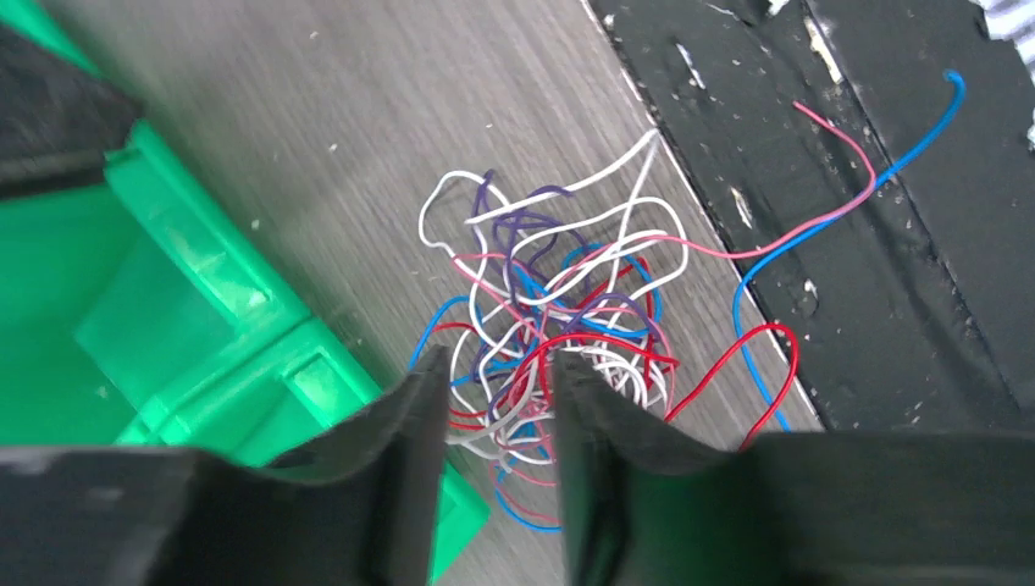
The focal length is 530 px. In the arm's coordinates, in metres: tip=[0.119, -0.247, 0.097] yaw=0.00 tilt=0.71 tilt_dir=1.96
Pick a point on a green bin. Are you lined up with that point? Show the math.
Green bin: pixel (166, 348)
Where the gripper would land if lowered straight down: (571, 294)
Offset right in the image ≈ -0.236 m
Offset up in the image ≈ -0.047 m
Image right, in the arm's axes = (cos(yaw), sin(yaw)) = (cos(0.00), sin(0.00)) = (1.000, 0.000)
Image up, in the arm's axes = (-sin(yaw), cos(yaw)) = (0.000, 1.000)
Move = offset right × image right + offset up × image up = -0.236 × (1.000, 0.000) + (-0.047) × (0.000, 1.000) = (-0.236, -0.047) m
Goal = tip + move = (0.119, -0.247) + (-0.236, -0.047) = (-0.117, -0.294) m
Length of the move = √((-0.236)² + (-0.047)²) = 0.241 m
Lined up (within 0.02 m)? 0.241 ≥ 0.02, so no
